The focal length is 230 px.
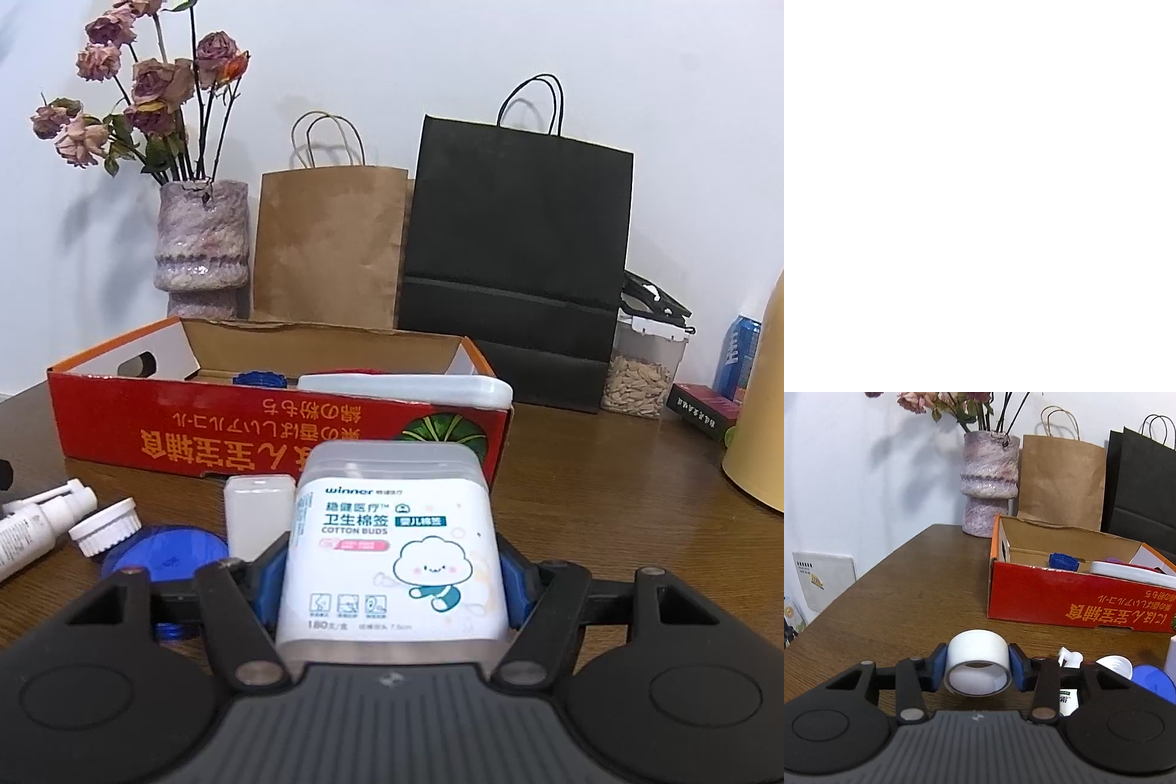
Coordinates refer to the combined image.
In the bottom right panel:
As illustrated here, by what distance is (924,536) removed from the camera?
1.606ft

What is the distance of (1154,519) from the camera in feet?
1.287

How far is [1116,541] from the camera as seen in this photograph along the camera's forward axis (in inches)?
15.79

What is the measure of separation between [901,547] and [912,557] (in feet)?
0.213

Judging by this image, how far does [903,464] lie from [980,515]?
30.5 cm

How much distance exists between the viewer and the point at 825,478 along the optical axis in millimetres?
602

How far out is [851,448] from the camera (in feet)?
1.773

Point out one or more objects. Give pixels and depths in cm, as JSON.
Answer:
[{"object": "white tape roll", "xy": [979, 659], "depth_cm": 12.2}, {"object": "blue cap", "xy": [1063, 561], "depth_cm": 36.7}, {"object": "small white cap", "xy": [1117, 665], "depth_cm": 16.0}, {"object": "red cardboard box", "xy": [1070, 600], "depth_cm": 22.4}, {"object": "tabletop", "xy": [907, 588], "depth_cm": 29.4}, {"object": "white spray bottle", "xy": [1069, 659], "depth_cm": 17.3}]

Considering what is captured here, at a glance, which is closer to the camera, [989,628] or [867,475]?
[989,628]

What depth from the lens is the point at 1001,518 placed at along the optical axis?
1.339 ft

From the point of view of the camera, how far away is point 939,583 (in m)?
0.310

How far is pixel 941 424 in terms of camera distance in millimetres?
485

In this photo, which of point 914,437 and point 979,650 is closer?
point 979,650

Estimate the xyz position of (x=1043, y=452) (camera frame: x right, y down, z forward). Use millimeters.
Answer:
(149, -316, 444)

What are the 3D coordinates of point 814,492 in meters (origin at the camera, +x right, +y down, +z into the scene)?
(-0.639, -0.373, 0.635)

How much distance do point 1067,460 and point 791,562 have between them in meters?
1.222

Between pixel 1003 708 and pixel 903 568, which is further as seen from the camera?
pixel 903 568

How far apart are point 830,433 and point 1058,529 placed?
31.70 inches
